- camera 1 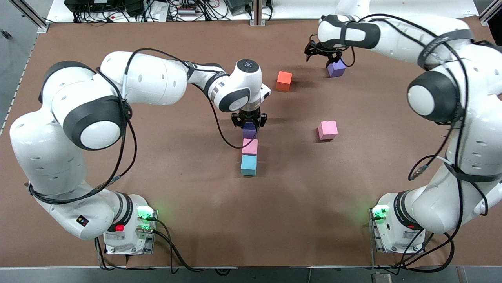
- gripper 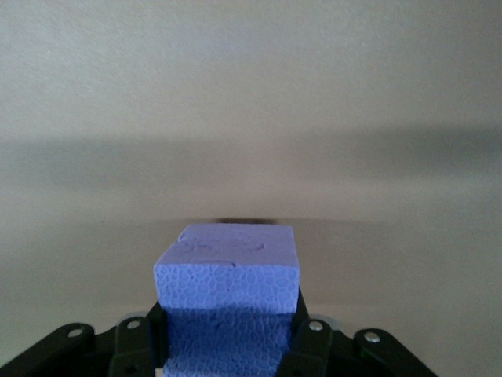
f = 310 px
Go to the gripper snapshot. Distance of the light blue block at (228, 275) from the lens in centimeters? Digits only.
11.7
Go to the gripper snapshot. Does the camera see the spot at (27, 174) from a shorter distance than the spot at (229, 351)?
No.
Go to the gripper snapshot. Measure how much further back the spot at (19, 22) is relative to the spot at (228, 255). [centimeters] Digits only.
3.8
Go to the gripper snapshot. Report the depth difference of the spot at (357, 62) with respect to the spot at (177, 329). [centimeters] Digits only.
3.9
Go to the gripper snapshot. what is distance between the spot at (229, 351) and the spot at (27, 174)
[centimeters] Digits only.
16.5
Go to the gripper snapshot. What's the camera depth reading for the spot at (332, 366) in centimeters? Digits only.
10.5
